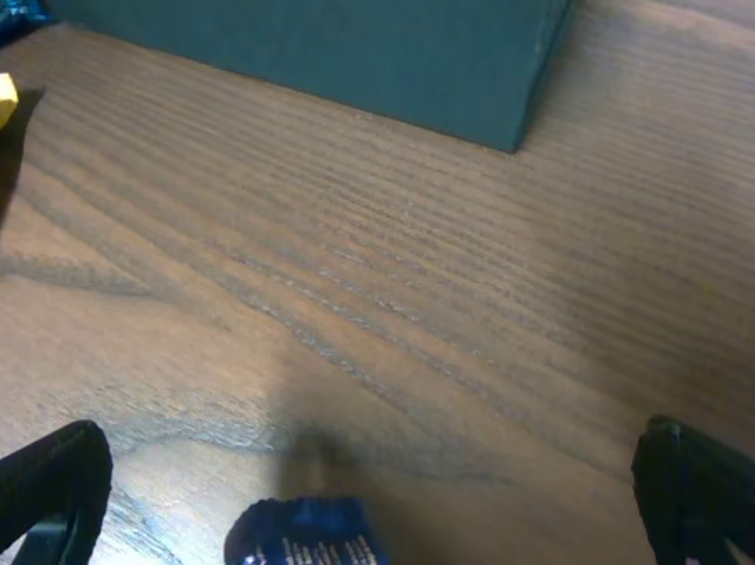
lateral correction for the small blue packet at (307, 530) = 13 mm to the left
the small blue packet at (307, 530) depth along approach from the fingertips = 11 mm
